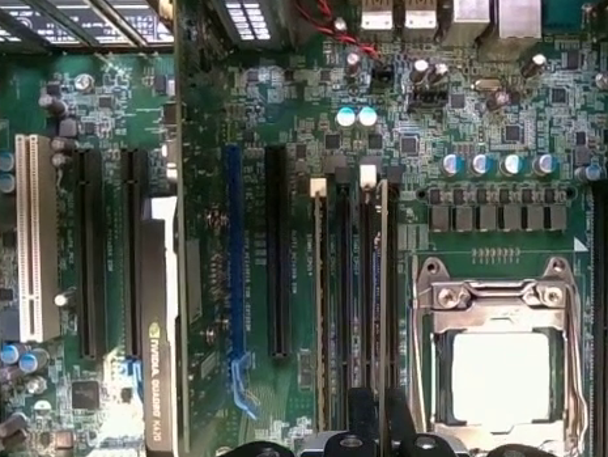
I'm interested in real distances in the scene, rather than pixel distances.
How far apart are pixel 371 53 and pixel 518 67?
0.231 ft

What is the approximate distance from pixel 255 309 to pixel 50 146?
11.0cm

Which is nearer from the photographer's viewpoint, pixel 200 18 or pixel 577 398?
pixel 200 18

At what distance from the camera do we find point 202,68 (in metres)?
0.18

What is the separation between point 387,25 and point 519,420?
0.18m

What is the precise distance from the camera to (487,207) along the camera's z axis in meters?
0.22

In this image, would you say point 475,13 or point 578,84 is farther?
point 578,84

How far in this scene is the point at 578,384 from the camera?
8.46 inches

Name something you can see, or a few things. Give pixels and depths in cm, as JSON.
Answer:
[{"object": "black graphics card", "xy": [160, 334], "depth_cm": 15.9}, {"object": "CPU socket", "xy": [501, 372], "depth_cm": 21.5}, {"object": "green motherboard", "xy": [536, 98], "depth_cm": 22.2}]

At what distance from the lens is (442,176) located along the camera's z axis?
0.22m

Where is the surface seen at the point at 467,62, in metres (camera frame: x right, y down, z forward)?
(0.072, -0.073, 0.224)

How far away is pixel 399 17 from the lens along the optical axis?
21.9 cm

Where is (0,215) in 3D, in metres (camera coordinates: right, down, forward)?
(-0.131, -0.005, 0.231)

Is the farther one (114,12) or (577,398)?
(577,398)

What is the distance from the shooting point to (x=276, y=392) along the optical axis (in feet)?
0.74

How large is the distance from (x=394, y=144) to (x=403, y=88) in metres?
0.03

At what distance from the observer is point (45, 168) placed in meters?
0.22

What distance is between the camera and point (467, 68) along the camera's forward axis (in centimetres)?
22.4
